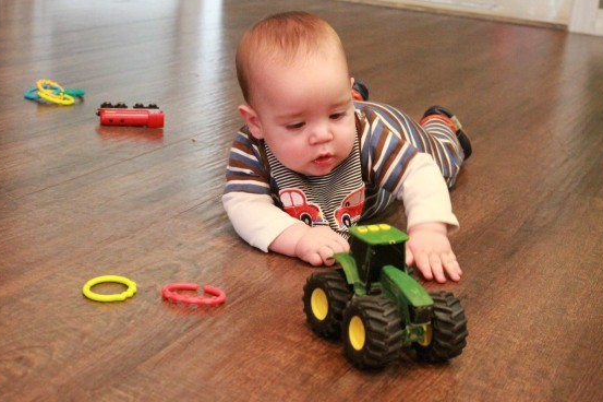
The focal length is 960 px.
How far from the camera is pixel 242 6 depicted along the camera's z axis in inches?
162

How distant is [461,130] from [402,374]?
98 centimetres

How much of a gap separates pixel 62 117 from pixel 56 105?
4.4 inches

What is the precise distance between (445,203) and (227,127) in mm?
768

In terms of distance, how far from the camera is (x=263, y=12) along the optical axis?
3.96 meters

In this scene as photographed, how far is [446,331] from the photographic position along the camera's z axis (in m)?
1.01

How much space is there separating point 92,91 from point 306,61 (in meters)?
1.13

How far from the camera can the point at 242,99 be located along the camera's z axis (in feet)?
7.55

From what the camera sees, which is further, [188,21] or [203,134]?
[188,21]

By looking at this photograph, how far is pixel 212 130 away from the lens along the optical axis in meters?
2.00

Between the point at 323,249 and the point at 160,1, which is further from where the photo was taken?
the point at 160,1

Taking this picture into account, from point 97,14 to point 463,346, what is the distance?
9.15 ft

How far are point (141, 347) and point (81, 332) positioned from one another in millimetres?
76

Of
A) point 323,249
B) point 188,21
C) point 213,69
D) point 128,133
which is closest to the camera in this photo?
point 323,249

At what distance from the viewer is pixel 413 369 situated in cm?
103

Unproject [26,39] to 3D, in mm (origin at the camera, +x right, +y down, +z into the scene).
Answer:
(-806, -472, 2827)

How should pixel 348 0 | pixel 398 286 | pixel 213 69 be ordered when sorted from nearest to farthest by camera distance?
pixel 398 286
pixel 213 69
pixel 348 0

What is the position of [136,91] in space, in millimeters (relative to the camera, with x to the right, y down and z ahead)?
(-397, -264, 2323)

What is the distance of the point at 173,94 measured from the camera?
7.64 ft

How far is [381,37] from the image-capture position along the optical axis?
11.6 ft

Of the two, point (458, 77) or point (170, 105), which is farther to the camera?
point (458, 77)

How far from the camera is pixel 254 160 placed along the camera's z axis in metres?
1.41

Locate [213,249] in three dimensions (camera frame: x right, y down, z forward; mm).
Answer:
(-124, 68, 1349)
